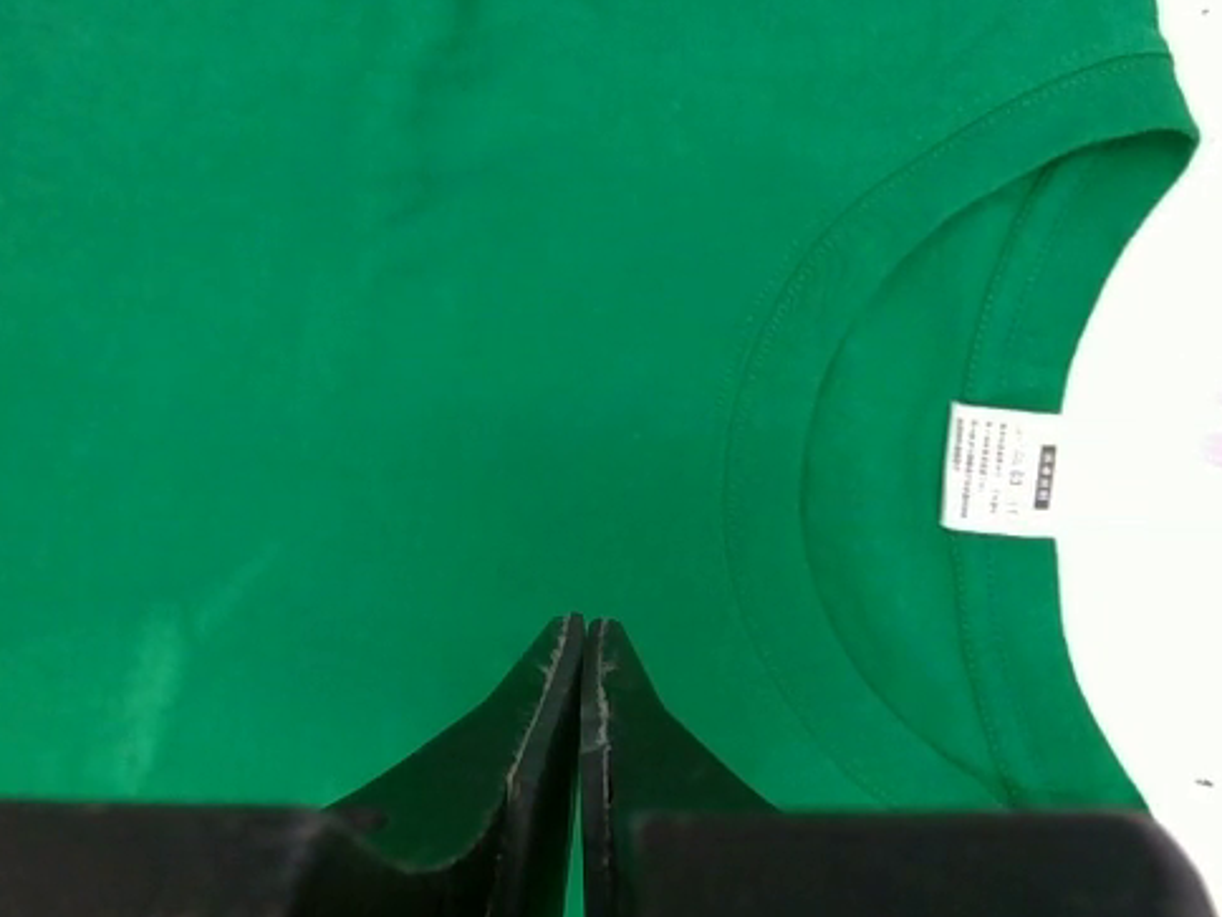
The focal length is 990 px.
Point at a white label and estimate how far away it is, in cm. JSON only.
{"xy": [1003, 458], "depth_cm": 24.5}
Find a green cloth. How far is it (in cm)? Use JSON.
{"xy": [329, 299], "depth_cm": 25.3}
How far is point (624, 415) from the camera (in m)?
0.248
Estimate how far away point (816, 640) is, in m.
0.248
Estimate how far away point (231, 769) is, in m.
0.259
